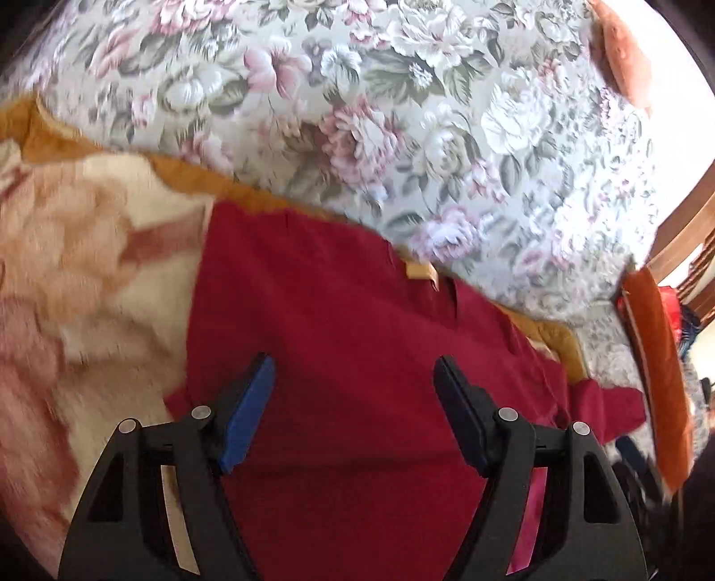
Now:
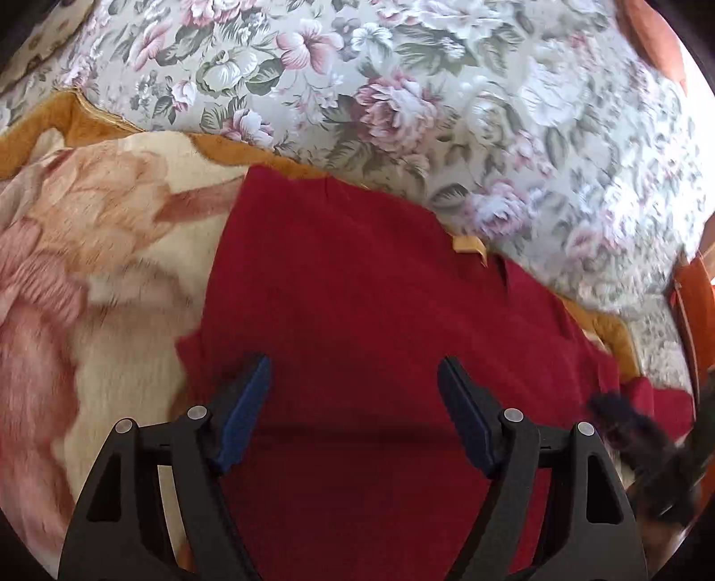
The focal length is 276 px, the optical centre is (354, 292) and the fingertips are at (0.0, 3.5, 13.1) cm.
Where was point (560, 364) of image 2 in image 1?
[508, 375]
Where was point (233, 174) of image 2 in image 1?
[194, 206]
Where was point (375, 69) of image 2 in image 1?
[340, 97]
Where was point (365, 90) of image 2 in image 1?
[329, 119]
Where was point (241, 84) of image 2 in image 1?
[204, 104]
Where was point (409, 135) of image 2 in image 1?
[369, 165]
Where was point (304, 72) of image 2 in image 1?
[269, 96]
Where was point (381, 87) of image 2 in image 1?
[346, 116]
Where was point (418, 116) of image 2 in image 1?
[379, 147]
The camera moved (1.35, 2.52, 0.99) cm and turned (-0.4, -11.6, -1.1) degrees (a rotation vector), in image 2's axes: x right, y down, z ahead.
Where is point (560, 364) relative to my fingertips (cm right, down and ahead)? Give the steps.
Match in image 1: (508, 375)
Lens distortion: too large to triangulate
Depth ~ 20.4 cm
Right of the camera ~ 19.8 cm
Down from the camera ~ 7.0 cm
From the fingertips = (right, down, depth) - fingertips = (19.8, 7.0, 20.4) - (0.0, 3.5, 13.1) = (19.8, 3.5, 7.3) cm
If I closed now, would that point be between the fingertips? no
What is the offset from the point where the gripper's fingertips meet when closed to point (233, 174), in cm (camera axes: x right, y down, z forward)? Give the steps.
Match in image 1: (194, 206)
Lens distortion: too large to triangulate
Depth ~ 20.2 cm
Right of the camera ~ -10.1 cm
Down from the camera ~ -10.0 cm
From the fingertips = (right, down, depth) - fingertips = (-10.1, -10.0, 20.2) - (0.0, 3.5, 13.1) = (-10.1, -13.5, 7.1) cm
If I closed now, would that point be between the fingertips? no
